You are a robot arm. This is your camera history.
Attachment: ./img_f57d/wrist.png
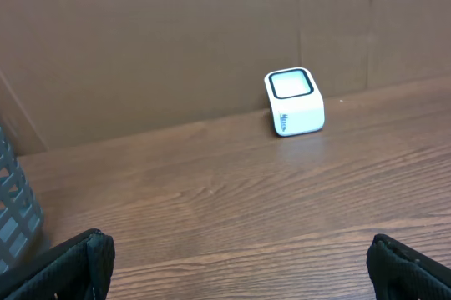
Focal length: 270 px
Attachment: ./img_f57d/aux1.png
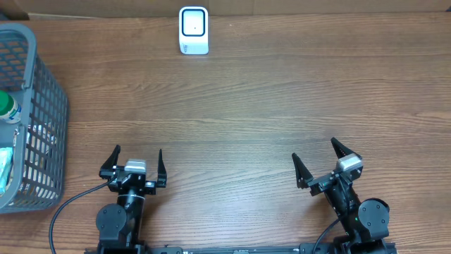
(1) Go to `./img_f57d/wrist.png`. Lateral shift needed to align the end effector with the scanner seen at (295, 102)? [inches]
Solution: 3.9 inches right, roughly.
